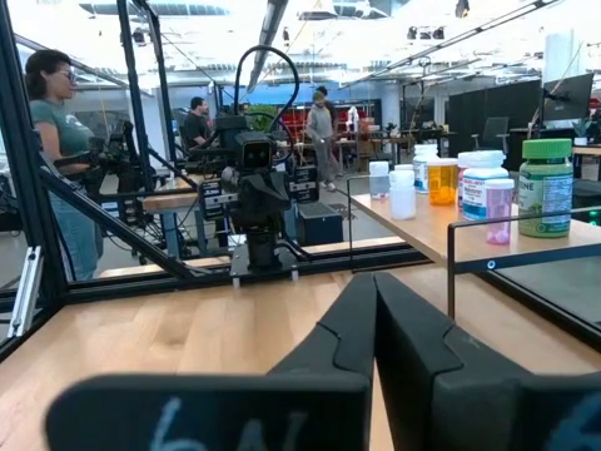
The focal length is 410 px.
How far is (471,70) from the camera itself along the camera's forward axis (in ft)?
16.38

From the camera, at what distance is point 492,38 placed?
4.77 m

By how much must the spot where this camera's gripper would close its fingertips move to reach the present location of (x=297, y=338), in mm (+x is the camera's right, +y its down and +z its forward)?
(-24, 132, 430)

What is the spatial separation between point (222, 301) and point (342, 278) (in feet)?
0.71

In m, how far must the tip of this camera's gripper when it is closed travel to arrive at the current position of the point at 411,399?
0.04

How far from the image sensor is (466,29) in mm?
4852

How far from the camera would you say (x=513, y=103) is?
4433 millimetres

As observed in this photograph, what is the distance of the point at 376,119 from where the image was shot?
17.345 feet

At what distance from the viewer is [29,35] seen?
4.34 m

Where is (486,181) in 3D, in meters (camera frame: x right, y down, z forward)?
(0.214, -0.051, 0.444)

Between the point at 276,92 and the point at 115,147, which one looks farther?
the point at 276,92

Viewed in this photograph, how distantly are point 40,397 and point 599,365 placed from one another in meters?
0.62

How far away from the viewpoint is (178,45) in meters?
4.86

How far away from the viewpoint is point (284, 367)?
0.200 feet

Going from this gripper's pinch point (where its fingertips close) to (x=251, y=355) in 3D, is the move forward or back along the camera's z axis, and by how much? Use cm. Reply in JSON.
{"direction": "forward", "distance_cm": 40.4}

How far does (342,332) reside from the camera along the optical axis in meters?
0.07

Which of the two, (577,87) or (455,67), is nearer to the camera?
(577,87)

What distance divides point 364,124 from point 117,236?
475.3cm

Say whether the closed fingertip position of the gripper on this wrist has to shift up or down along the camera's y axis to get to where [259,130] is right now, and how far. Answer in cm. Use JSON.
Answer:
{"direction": "up", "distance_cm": 17.2}

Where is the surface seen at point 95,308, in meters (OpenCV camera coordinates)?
(-0.347, 0.142, 0.723)

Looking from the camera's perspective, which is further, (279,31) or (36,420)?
(279,31)

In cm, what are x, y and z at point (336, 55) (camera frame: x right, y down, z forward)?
(46.6, -217.1, 509.9)

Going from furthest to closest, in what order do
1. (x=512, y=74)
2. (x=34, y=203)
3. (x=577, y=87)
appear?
(x=512, y=74) > (x=577, y=87) > (x=34, y=203)

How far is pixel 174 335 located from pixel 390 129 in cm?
503.1

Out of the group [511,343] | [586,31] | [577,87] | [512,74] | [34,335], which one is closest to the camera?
[511,343]

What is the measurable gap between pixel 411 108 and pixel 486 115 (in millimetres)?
979

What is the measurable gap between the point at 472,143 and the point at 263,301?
195.67 inches
